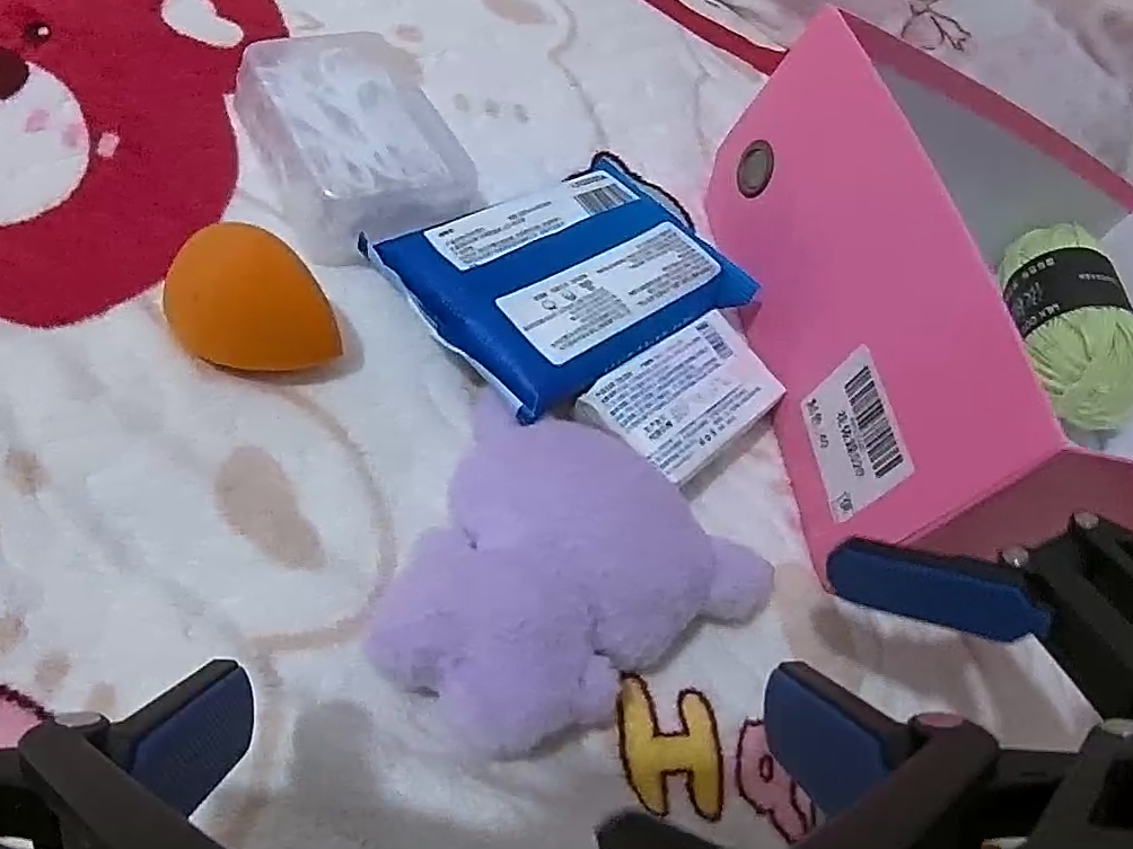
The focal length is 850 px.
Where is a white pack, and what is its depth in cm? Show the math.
Position in the image: (691, 405)
Endpoints: (645, 350), (726, 451)
Apparent span = √((726 − 645)² + (451 − 350)²) = 129 px
True span ≈ 4.1 cm
Depth = focal length × true span / apparent span = 850 × 4.1 / 129 = 27.0 cm
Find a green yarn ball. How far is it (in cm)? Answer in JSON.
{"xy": [1077, 332], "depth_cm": 35.3}
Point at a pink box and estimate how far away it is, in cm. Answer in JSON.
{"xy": [877, 309], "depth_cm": 25.2}
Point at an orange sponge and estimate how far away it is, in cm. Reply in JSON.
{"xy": [245, 300], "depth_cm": 21.5}
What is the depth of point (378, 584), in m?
0.218
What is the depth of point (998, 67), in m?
0.427
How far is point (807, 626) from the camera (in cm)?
26.5
